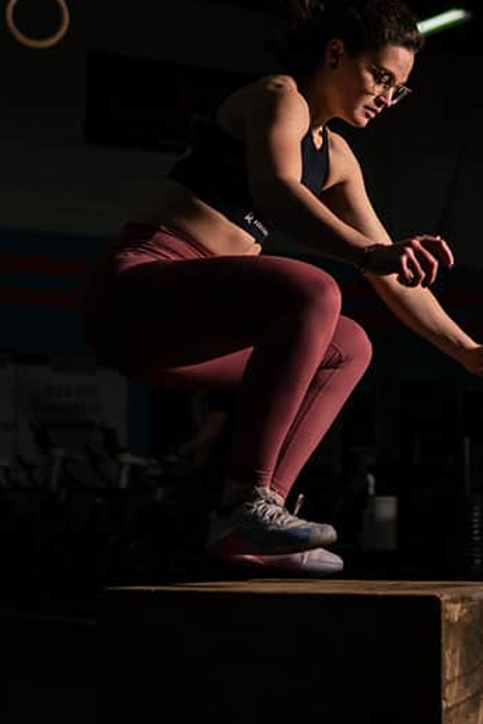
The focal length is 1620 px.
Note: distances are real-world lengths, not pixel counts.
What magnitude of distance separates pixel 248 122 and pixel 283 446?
1.66 feet

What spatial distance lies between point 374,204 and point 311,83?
10936 mm

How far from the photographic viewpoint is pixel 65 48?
42.1 ft

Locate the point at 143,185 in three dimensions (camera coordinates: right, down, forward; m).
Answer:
(-0.80, -1.44, 13.11)

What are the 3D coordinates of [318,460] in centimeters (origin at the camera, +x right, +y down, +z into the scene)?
(55, 71, 1171)

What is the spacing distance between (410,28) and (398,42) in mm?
39

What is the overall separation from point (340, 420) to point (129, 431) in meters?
1.86

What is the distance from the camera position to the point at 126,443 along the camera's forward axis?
12584 mm

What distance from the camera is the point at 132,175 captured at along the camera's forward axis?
13109 mm

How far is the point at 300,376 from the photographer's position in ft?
7.81

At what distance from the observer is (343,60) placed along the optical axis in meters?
2.52

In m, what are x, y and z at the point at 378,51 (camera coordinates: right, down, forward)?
(0.21, -0.49, 2.51)

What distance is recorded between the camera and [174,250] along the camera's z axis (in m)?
2.51

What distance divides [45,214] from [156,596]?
10.8m

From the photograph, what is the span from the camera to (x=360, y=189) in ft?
8.92

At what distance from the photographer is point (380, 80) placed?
253cm

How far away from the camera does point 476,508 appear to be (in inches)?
265

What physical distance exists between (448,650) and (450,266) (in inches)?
24.6
